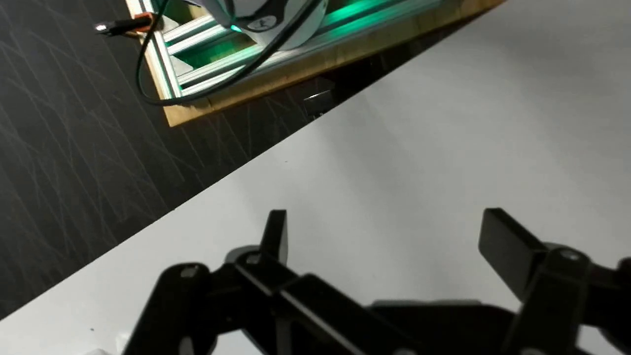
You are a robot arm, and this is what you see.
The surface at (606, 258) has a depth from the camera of 44.9 cm.
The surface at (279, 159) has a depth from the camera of 55.5 cm.
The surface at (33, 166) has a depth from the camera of 219.7 cm.
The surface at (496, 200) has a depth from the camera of 47.7 cm.
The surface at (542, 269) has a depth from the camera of 10.3 cm.
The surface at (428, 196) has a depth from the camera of 50.1 cm.
